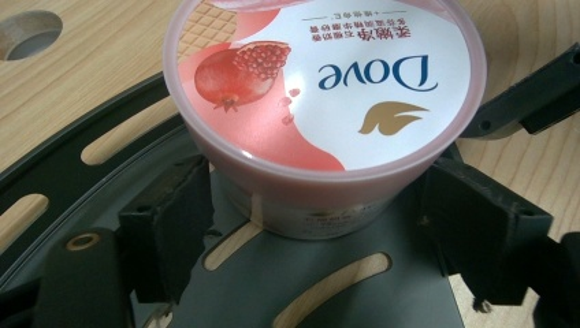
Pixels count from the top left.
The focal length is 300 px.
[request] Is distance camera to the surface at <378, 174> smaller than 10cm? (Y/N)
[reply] Y
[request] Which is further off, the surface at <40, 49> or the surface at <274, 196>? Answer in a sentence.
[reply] From the camera's viewpoint, the farther of the surface at <40, 49> and the surface at <274, 196> is the surface at <40, 49>.
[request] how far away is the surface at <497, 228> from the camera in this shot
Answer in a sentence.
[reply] The depth of the surface at <497, 228> is 6.1cm.
